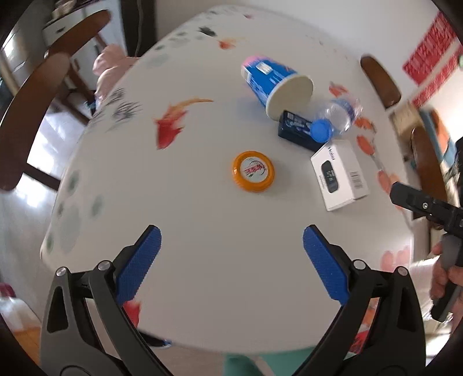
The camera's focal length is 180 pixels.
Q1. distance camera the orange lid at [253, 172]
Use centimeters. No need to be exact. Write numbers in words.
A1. twenty-three centimetres

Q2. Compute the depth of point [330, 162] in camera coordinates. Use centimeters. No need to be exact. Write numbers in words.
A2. twenty-two centimetres

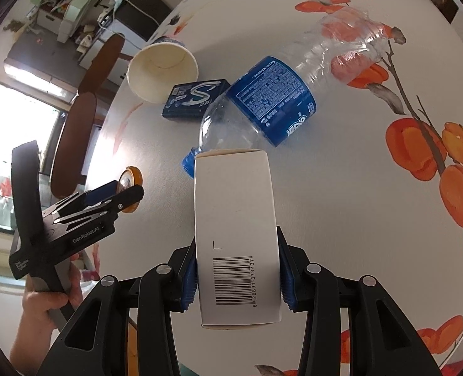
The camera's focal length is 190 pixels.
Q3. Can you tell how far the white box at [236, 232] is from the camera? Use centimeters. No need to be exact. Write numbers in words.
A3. nine centimetres

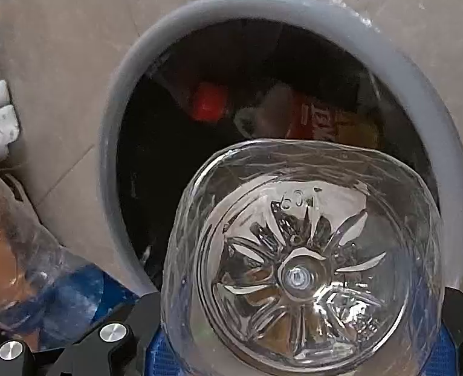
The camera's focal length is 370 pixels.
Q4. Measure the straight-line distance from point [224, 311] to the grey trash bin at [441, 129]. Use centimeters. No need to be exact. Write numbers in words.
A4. eleven centimetres

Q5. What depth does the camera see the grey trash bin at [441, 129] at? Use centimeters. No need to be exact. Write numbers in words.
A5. thirteen centimetres

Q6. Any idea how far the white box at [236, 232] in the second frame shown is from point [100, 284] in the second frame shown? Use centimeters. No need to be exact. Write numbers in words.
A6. seven centimetres

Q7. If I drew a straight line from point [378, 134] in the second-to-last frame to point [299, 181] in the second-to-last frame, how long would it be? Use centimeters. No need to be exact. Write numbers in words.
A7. nine centimetres

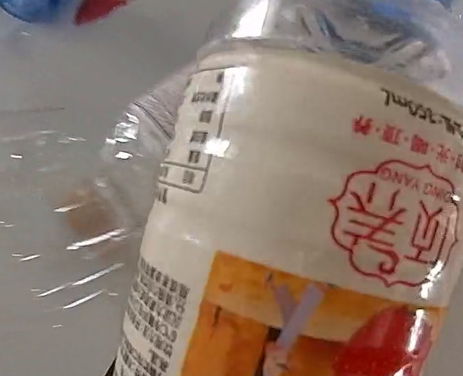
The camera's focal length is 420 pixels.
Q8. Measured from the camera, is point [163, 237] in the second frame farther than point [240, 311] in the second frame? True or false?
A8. true

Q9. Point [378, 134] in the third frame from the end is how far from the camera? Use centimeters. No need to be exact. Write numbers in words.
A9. thirteen centimetres

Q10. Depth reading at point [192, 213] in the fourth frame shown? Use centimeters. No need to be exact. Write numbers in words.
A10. seven centimetres

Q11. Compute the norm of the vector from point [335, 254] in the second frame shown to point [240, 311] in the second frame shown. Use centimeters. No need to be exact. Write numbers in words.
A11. ten centimetres

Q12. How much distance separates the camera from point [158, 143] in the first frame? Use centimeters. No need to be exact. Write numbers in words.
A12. twenty-three centimetres

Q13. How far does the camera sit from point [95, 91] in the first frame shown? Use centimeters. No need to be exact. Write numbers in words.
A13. fifty-six centimetres

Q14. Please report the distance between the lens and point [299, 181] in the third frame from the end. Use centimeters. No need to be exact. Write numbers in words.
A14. sixteen centimetres

